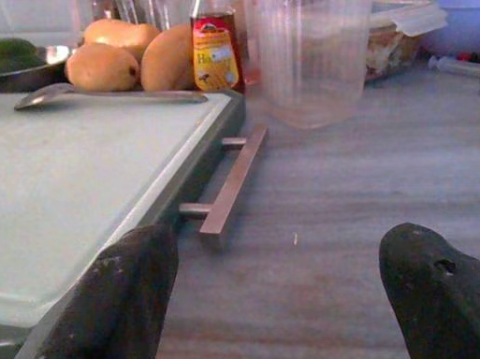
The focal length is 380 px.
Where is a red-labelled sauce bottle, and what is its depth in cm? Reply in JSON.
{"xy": [214, 50], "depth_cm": 36.3}
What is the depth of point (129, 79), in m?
0.379
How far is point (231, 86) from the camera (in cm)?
38.1
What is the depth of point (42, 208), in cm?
20.2
